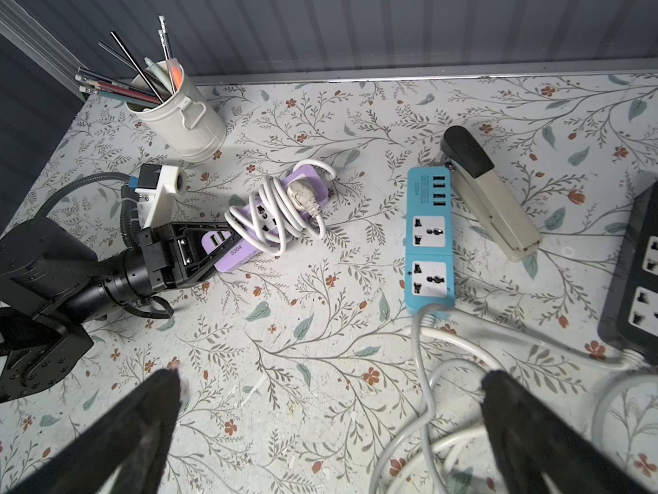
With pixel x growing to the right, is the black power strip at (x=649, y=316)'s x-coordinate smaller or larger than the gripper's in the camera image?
larger
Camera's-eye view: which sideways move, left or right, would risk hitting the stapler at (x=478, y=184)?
right
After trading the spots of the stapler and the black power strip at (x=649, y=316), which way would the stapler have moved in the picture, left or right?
right
